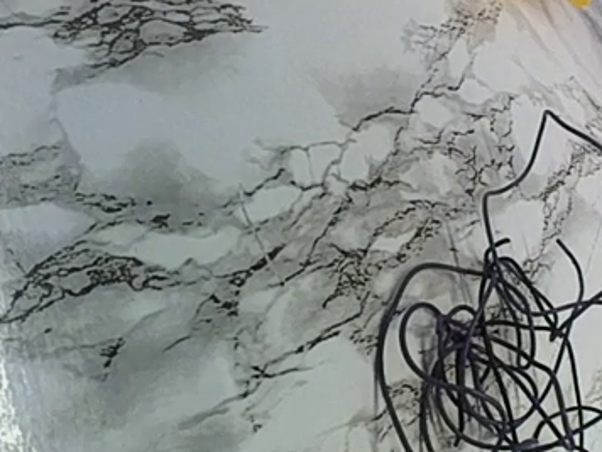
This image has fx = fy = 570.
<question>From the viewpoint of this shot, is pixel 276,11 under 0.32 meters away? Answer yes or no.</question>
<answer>Yes.</answer>
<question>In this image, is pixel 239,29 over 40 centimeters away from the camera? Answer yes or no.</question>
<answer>No.</answer>
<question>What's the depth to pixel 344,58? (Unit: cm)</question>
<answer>20.1 centimeters, roughly.</answer>
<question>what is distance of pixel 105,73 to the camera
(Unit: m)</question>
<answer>It's 0.143 meters away.</answer>
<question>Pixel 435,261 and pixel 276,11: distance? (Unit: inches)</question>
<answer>My estimate is 4.1 inches.</answer>
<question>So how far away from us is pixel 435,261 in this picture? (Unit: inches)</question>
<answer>Roughly 7.9 inches from the viewpoint.</answer>
